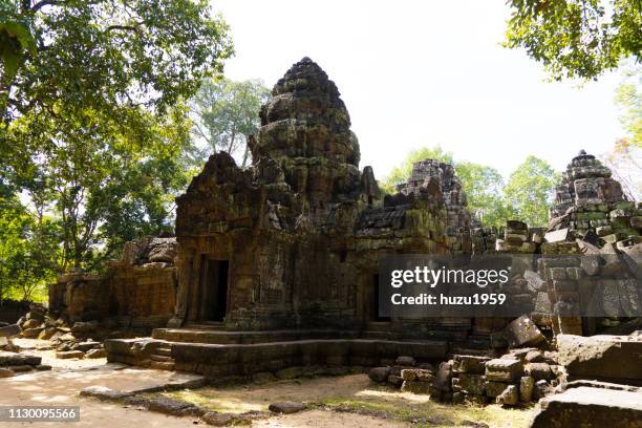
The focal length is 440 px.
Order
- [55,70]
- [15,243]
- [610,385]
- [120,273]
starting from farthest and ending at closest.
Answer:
1. [15,243]
2. [120,273]
3. [55,70]
4. [610,385]

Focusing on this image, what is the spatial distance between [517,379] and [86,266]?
68.7 feet

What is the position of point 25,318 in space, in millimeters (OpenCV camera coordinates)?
(-11485, 4060, 17203)

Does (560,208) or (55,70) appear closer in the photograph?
(55,70)

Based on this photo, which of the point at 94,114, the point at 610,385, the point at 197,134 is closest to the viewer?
the point at 610,385

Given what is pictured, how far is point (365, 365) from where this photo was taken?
955cm

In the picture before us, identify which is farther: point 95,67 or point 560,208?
point 560,208

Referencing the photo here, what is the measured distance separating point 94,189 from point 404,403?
17259 mm

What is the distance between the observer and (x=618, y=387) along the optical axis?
3.23m

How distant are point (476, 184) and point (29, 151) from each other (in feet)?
105

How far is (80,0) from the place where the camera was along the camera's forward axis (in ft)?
31.1

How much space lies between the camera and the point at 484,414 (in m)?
5.80

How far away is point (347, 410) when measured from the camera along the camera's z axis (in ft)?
19.8

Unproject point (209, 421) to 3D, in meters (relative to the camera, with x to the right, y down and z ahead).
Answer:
(-1.29, 2.40, 5.12)

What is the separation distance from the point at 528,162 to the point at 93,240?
31.1 meters

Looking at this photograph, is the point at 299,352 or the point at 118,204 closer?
the point at 299,352

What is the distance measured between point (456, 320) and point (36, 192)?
19424mm

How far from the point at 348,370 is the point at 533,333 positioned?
376cm

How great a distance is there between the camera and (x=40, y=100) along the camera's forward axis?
399 inches

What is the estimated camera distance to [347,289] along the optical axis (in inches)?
431

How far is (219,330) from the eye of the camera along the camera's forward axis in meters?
9.21

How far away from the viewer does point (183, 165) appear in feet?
92.6

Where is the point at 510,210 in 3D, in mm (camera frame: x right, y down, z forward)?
(14341, -278, 33500)
